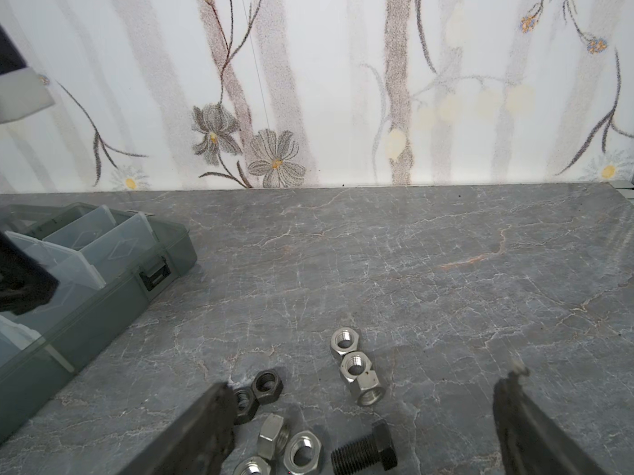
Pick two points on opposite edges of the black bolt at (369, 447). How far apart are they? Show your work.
True size ≈ 4.2 cm
Edges: (331, 456), (392, 443)
Size in pixels = sqrt((392 - 331)^2 + (456 - 443)^2) = 62 px
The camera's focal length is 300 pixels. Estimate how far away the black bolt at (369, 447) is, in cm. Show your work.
Depth = focal length * true size / size in pixels = 300 * 4.2 / 62 = 20.3 cm
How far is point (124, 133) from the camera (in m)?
0.510
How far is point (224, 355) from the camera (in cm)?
28.1
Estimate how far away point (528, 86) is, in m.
0.436
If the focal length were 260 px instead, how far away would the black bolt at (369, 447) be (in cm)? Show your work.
Depth = focal length * true size / size in pixels = 260 * 4.2 / 62 = 17.6 cm
